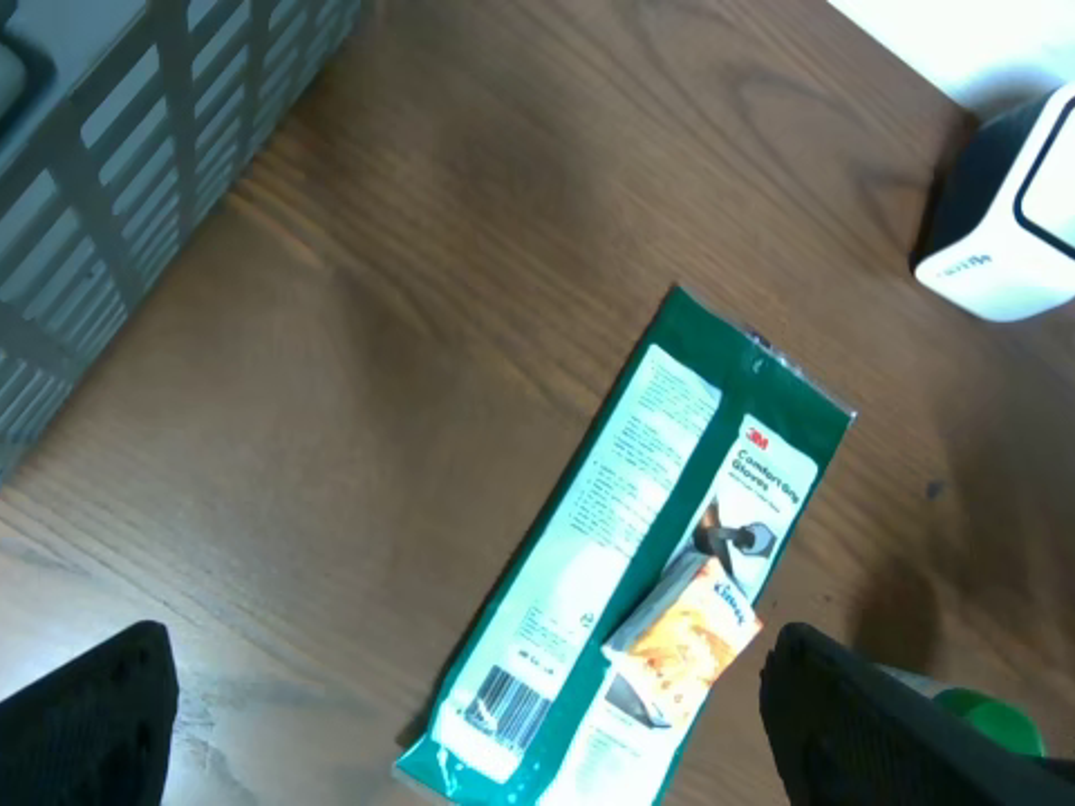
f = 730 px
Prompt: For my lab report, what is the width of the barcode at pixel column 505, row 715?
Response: Approximately 3.7 cm

